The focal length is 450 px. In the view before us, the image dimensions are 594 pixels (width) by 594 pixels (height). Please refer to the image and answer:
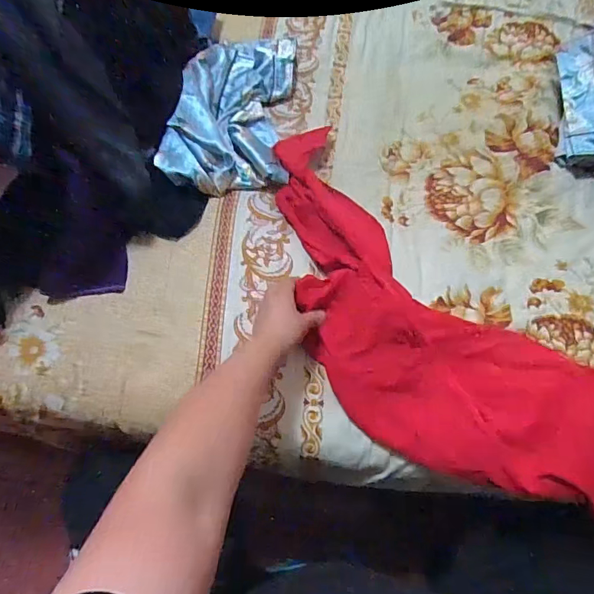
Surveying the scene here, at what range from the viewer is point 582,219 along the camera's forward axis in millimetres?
677

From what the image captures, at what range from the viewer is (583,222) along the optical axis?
676 mm

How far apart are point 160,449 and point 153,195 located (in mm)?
449

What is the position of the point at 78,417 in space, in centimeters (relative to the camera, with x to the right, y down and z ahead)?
(-27.8, 15.3, 56.5)

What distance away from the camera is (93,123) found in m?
0.569

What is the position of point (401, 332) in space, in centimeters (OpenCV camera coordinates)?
(13.3, 4.5, 56.6)

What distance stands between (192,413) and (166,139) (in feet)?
1.597

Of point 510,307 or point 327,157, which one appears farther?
point 327,157

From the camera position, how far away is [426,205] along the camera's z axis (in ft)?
2.297

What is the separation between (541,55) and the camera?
0.805 meters

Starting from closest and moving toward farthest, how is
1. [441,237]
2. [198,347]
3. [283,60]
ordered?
[198,347]
[441,237]
[283,60]

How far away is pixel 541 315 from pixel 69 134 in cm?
66.1

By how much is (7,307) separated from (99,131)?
0.263m

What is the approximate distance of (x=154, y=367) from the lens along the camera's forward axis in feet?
1.905

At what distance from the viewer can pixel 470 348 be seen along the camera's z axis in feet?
1.806

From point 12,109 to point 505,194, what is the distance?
677mm

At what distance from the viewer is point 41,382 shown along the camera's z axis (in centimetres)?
56.6

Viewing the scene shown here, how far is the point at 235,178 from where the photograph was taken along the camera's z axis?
27.24 inches

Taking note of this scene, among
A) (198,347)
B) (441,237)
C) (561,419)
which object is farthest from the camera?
(441,237)

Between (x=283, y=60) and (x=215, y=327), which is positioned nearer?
(x=215, y=327)

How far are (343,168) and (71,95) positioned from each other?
39.5 centimetres

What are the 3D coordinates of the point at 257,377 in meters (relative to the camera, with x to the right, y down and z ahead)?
(-0.037, 0.073, 0.408)

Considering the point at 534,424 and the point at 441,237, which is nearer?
the point at 534,424
